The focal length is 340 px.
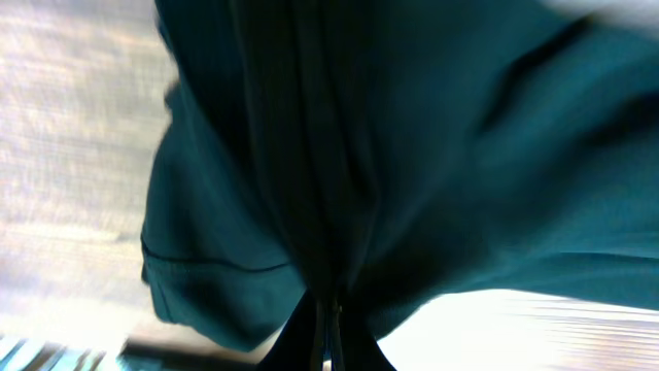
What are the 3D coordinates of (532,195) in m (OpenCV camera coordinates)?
(0.118, 0.005, 0.194)

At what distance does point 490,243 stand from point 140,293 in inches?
12.36

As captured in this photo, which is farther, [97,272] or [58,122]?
[97,272]

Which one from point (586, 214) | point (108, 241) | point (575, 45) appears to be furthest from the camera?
point (108, 241)

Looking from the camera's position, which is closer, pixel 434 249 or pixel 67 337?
pixel 434 249

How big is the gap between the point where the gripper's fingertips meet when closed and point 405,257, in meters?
0.144

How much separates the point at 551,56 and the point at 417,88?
0.060m

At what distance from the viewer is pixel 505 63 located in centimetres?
15.5

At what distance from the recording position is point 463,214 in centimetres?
20.9

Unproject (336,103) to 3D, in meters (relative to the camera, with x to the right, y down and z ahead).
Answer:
(0.003, -0.042, 0.172)

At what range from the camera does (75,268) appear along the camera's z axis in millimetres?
305

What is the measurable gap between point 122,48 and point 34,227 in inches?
7.91

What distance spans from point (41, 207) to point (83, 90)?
5.14 inches

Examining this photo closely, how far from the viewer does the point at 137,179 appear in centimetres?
22.4

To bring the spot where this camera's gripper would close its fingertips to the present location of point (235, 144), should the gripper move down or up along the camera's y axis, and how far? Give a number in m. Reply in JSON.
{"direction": "up", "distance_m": 0.056}

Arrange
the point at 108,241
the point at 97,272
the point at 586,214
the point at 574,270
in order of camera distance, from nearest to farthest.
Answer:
the point at 586,214 → the point at 574,270 → the point at 108,241 → the point at 97,272

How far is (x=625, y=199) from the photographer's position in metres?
0.182

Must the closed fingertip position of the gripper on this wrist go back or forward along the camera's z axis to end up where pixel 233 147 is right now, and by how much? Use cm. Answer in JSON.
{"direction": "forward", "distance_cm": 8.6}

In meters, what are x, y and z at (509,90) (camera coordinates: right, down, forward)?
(0.087, -0.047, 0.162)

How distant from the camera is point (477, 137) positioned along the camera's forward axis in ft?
0.592

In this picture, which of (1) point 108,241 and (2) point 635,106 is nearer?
(2) point 635,106

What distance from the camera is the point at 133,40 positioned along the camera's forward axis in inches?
6.42

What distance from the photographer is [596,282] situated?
235mm

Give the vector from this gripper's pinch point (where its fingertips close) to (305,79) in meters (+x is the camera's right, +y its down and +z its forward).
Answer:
(-0.011, -0.086, 0.069)

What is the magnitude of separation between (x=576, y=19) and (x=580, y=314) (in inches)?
9.39

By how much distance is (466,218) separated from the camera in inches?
8.27

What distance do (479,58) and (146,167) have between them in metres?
0.203
